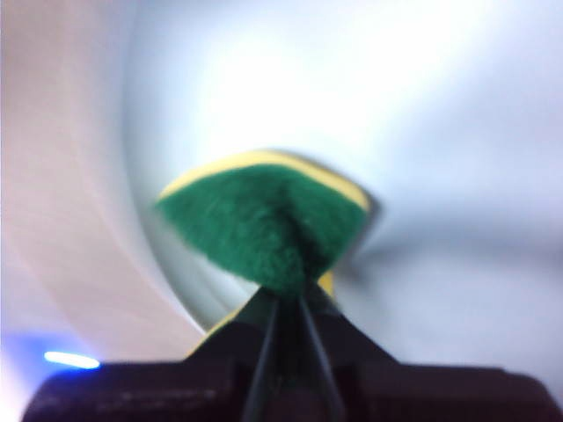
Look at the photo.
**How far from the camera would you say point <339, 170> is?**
178 millimetres

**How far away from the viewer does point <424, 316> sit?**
189 millimetres

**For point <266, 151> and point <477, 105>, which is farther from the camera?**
point <266, 151>

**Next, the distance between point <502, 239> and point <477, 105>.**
57 millimetres

